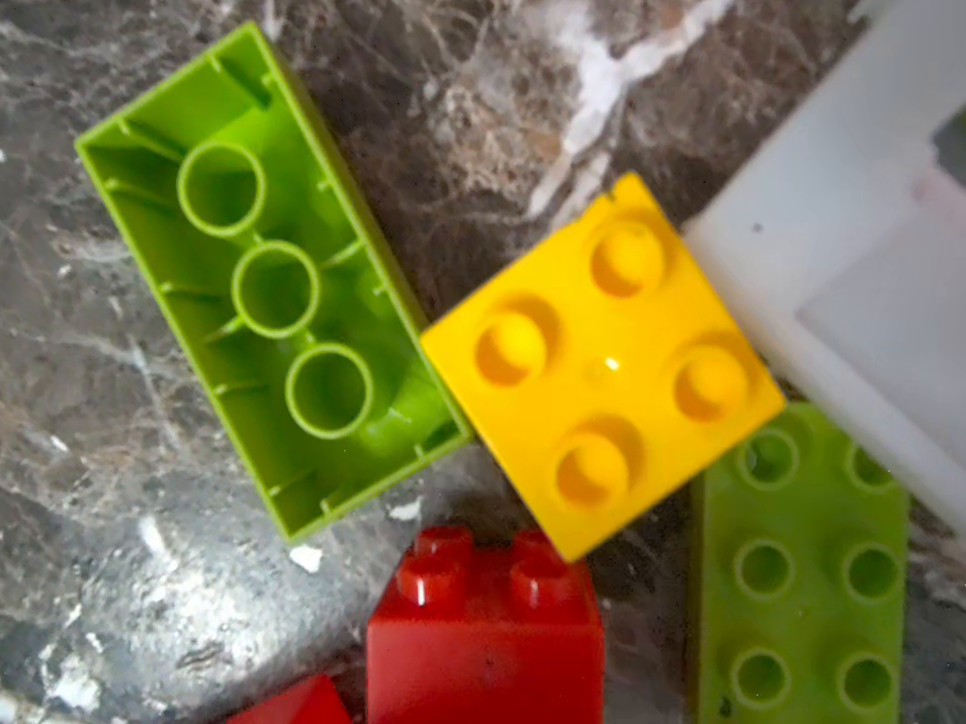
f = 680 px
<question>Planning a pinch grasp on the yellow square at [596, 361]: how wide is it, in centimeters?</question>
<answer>About 3.1 centimeters, judging by the image.</answer>
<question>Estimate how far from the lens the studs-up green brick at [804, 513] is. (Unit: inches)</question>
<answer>The studs-up green brick at [804, 513] sits about 4.2 inches away.</answer>
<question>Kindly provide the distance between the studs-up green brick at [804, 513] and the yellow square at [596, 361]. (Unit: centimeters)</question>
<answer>5.1 centimeters</answer>
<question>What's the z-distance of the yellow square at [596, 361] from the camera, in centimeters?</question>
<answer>It's 7.9 centimeters away.</answer>
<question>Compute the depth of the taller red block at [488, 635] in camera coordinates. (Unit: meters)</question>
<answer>Approximately 0.088 meters.</answer>
